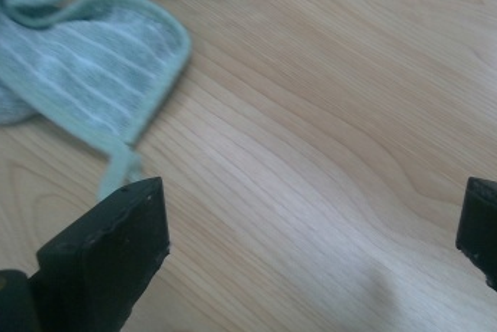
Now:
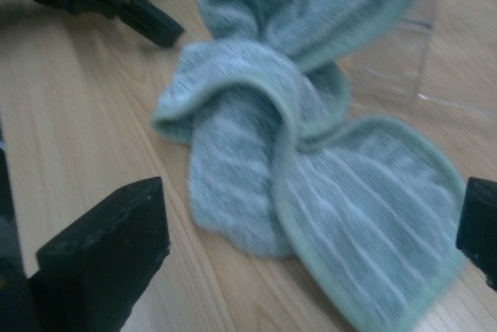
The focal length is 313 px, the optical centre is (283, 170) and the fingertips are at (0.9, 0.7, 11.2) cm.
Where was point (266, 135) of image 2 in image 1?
out of view
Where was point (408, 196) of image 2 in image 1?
[127, 39]
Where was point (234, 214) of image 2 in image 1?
out of view
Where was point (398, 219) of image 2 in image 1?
[121, 58]
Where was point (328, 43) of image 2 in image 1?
out of view
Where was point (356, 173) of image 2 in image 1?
[83, 33]
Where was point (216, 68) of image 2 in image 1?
out of view
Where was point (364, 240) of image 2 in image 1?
[92, 80]
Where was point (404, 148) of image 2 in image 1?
[137, 15]
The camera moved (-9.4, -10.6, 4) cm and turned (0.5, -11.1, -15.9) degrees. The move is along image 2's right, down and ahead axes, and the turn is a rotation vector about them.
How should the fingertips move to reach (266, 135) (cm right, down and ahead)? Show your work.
Same point in image 1: out of view, so can't triangulate
Depth by eye ≈ 14.7 cm
Right of the camera = (x − centre x) × depth ÷ focal length = (266 − 283) × 14.7 ÷ 313 = -0.8 cm
Down from the camera = (y − centre y) × depth ÷ focal length = (135 − 170) × 14.7 ÷ 313 = -1.6 cm
From the fingertips = (right, down, depth) − fingertips = (-0.8, -1.6, 14.7) − (0.9, 0.7, 11.2) = (-1.7, -2.3, 3.5) cm
Would the fingertips close on that exact spot? no
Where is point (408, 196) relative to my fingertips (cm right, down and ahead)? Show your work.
Same point in image 1: (127, 39)
Lens distortion: small
With the camera's turn undone = (127, 39) rotated by (-0.5, 11.1, 15.9) degrees = (234, 23)
Disparity in x = 234 − 408 = -174 px
Pixels from centre = 234 − 283 = -49 px
Depth = (focal length × move right − pixels from centre × move ahead) ÷ disparity = (313 × (-9.4) − (-49) × 4) ÷ (-174) = (-2942.2 − (-196)) ÷ (-174) = -2746.2 ÷ (-174) = 15.8 cm
Right of the camera = (x − centre x) × depth ÷ focal length = (408 − 283) × 15.8 ÷ 313 = 6.3 cm
Down from the camera = (y − centre y) × depth ÷ focal length = (196 − 170) × 15.8 ÷ 313 = 1.3 cm
From the fingertips = (right, down, depth) − fingertips = (6.3, 1.3, 15.8) − (0.9, 0.7, 11.2) = (5.4, 0.6, 4.6) cm
Would the fingertips close on that exact spot? no
